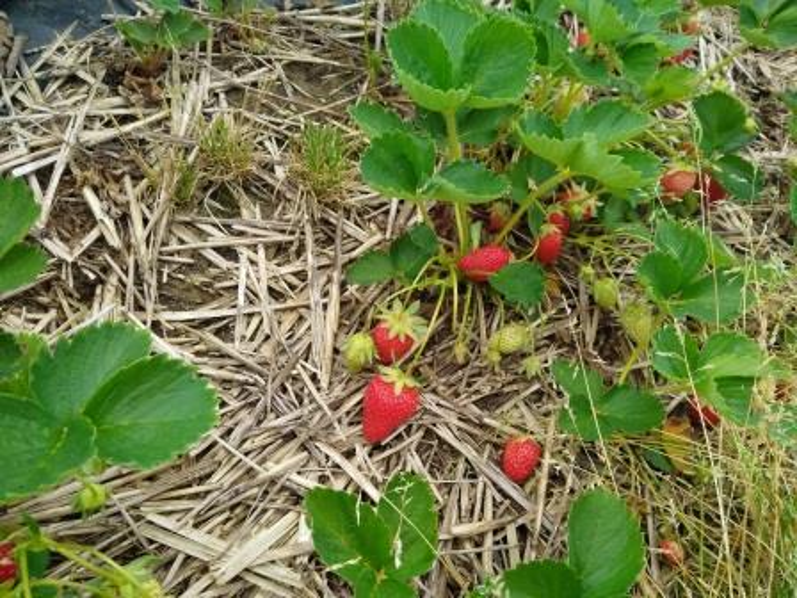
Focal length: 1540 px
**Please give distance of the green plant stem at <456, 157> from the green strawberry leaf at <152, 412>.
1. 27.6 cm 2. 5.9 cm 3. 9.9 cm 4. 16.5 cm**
1.

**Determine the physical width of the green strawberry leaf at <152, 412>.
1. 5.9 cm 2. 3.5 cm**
1.

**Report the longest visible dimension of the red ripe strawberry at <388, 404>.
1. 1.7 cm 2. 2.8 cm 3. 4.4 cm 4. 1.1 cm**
3.

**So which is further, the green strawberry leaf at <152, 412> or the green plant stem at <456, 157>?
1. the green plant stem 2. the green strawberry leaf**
1.

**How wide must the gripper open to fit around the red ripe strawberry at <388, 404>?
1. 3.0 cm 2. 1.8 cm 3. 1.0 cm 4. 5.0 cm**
1.

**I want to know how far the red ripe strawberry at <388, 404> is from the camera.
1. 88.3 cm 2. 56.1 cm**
1.

